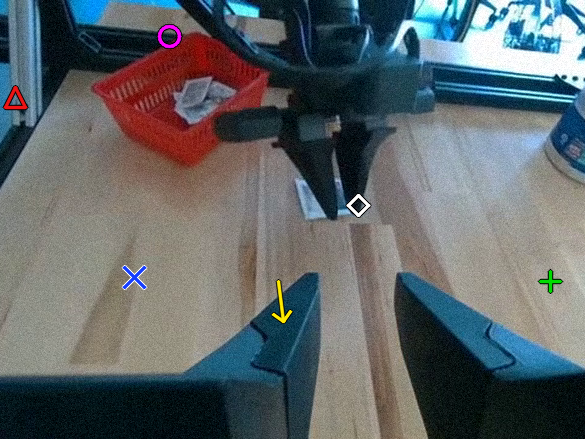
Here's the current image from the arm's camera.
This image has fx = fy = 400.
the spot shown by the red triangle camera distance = 424mm
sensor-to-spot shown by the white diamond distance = 343mm
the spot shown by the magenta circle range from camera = 541mm
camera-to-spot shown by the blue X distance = 329mm
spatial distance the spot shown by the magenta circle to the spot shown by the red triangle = 206mm
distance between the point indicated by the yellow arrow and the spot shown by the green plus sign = 384mm
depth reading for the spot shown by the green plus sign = 362mm
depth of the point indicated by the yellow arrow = 76mm
